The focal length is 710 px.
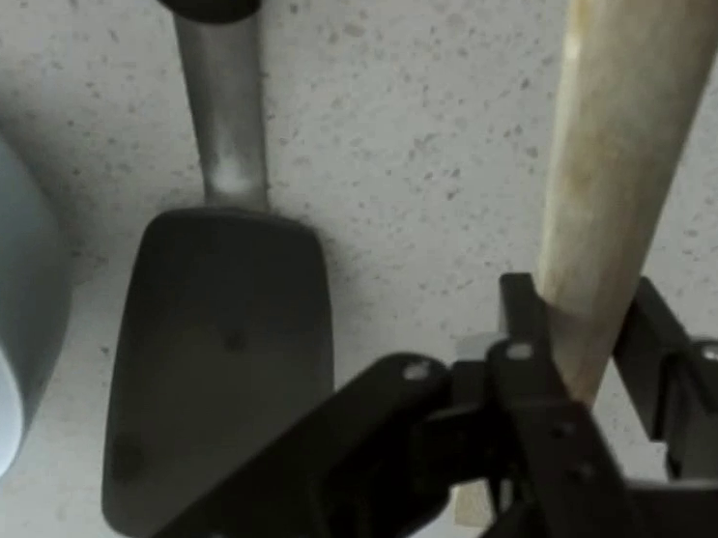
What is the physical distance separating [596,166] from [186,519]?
8.1cm

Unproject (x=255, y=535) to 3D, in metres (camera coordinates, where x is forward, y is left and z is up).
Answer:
(0.087, 0.012, -0.032)

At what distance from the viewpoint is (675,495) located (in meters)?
0.09

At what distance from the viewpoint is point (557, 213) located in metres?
0.13

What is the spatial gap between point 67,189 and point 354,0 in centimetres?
12.0

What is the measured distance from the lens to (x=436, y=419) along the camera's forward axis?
116 millimetres

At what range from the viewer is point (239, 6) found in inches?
7.30

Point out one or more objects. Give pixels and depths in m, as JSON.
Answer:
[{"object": "spoon", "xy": [641, 92], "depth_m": 0.102}, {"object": "grey-blue bowl", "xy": [14, 217], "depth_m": 0.210}, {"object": "speckled countertop", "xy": [417, 102], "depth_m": 0.208}, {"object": "black spatula", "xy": [219, 363], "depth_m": 0.249}]

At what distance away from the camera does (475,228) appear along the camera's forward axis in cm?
23.8

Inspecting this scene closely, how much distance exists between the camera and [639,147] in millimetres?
109

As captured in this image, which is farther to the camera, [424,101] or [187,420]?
[187,420]

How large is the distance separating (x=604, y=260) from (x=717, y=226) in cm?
11.9

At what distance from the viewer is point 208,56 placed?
20.3cm

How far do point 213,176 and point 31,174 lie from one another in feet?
0.17

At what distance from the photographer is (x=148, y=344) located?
0.817 feet

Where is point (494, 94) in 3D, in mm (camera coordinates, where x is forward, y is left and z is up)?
(203, -40, 51)

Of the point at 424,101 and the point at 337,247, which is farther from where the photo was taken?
the point at 337,247
